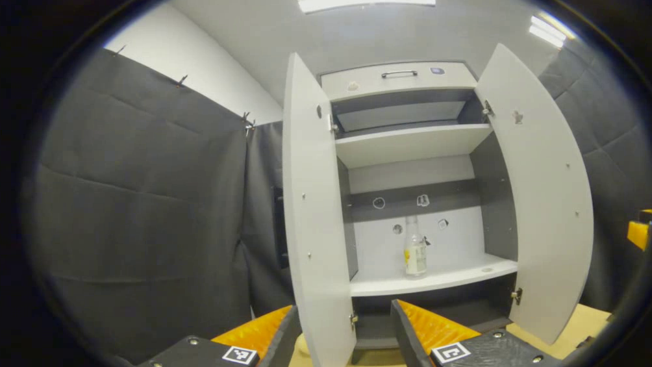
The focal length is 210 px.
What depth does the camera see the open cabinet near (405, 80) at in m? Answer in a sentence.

The open cabinet near (405, 80) is at a depth of 0.573 m.

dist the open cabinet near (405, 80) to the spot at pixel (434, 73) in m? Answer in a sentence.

The distance from the open cabinet near (405, 80) to the spot at pixel (434, 73) is 0.120 m.

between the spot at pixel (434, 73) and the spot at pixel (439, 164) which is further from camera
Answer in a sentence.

In terms of distance to the camera, between the spot at pixel (434, 73) and the spot at pixel (439, 164) the larger belongs to the spot at pixel (439, 164).

